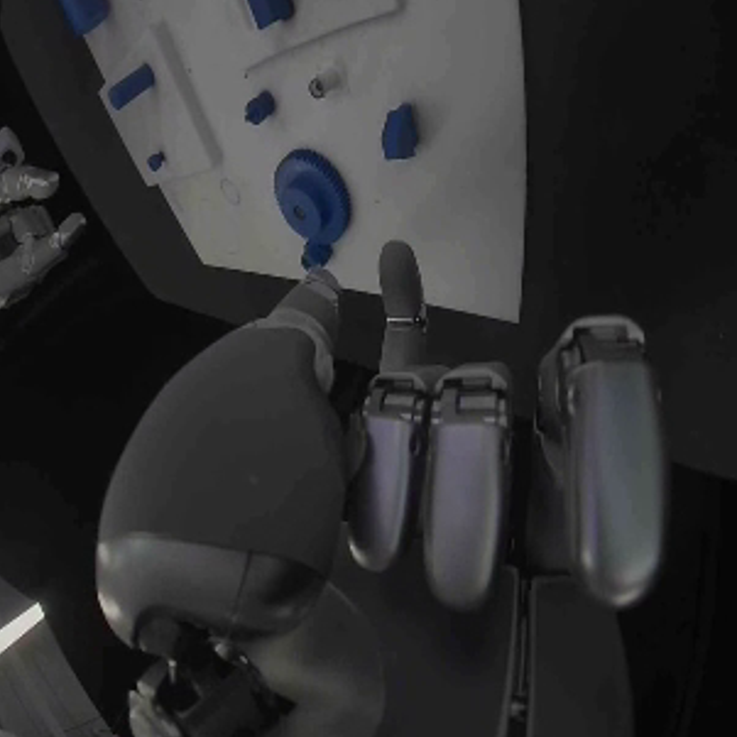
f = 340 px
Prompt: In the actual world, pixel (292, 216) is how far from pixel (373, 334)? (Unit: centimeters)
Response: approx. 13.0 cm

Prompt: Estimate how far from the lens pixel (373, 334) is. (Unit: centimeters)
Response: approx. 32.8 cm

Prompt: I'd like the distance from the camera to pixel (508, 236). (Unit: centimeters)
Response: approx. 17.5 cm

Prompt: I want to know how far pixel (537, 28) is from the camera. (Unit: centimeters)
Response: approx. 10.1 cm

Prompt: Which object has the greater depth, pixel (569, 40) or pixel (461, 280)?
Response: pixel (461, 280)

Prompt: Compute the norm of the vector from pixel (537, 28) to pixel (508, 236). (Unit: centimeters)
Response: approx. 9.2 cm

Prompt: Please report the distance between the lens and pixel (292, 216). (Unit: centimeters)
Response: approx. 23.0 cm

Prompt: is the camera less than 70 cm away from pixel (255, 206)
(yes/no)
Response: yes

